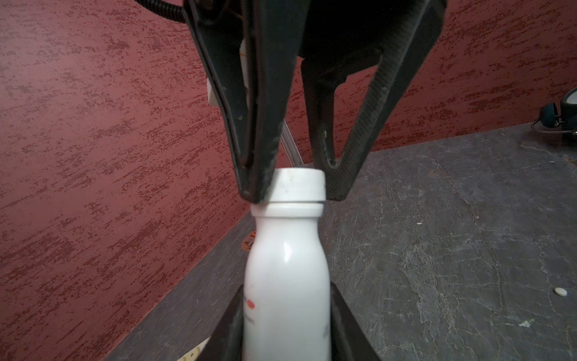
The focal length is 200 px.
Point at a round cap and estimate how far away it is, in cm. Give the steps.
Pixel: (297, 184)
Opposite edges: (294, 167), (294, 201)
Size in the image = 201 - 167 = 34 px
True size ≈ 1.1 cm
Depth = focal length * true size / size in the image = 200 * 1.1 / 34 = 6.5 cm
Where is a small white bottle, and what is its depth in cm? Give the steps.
Pixel: (287, 280)
Opposite edges: (247, 264), (327, 264)
Size in the image = 327 - 247 = 80 px
True size ≈ 2.9 cm
Depth = focal length * true size / size in the image = 200 * 2.9 / 80 = 7.2 cm
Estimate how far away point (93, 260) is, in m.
0.37
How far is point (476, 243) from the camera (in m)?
0.24
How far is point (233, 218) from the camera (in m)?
0.60
